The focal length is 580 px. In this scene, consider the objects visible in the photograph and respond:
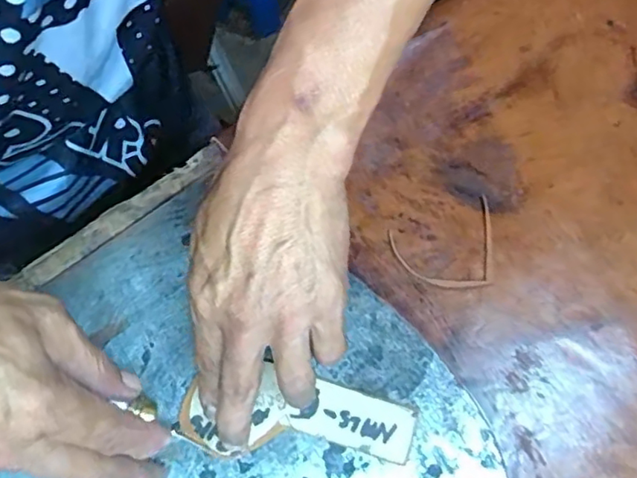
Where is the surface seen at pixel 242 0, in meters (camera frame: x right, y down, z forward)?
(-0.201, -0.628, 1.532)

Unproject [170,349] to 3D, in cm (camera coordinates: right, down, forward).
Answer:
(-8.6, 6.4, 33.7)

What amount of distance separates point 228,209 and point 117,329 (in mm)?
120

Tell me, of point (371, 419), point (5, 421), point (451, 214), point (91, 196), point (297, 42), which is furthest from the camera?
point (91, 196)

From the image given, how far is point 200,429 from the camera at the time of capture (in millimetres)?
322

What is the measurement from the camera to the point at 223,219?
272mm

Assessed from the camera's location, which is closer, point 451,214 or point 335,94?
point 335,94

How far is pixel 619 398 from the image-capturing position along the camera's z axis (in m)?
0.338

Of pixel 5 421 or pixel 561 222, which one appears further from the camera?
pixel 561 222

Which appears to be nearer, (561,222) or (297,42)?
(297,42)

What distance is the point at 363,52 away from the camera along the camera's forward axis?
0.256m

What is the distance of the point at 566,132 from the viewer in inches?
15.56

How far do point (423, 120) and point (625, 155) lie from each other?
0.446 feet

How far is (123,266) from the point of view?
0.349 m

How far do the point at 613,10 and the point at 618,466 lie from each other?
308 millimetres

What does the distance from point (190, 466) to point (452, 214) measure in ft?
0.707

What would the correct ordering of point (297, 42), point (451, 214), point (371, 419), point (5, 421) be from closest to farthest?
1. point (5, 421)
2. point (297, 42)
3. point (371, 419)
4. point (451, 214)

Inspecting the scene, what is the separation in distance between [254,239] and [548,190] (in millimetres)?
214

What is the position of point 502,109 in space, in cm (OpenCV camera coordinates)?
(12.5, -8.8, 40.0)

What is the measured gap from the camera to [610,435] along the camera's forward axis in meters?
0.330

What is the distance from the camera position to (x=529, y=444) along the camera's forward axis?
0.328 metres

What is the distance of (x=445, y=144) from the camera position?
38.9cm

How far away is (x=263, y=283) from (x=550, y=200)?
21.2 cm
